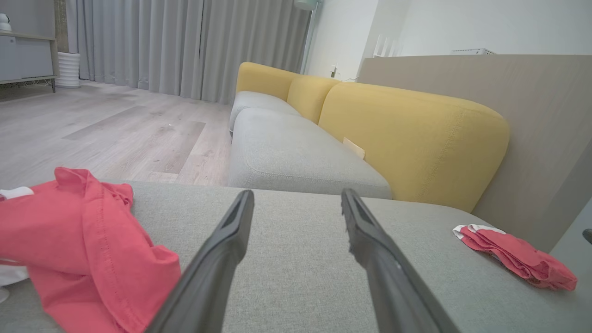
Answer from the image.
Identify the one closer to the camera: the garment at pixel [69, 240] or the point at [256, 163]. The garment at pixel [69, 240].
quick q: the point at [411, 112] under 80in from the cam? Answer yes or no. Yes.
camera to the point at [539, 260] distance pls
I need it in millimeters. Approx. 367mm.
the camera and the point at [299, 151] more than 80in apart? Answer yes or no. No.
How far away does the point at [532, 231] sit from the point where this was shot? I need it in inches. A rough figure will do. Approx. 28in.
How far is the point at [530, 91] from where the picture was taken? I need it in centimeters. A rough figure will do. Approx. 73cm.
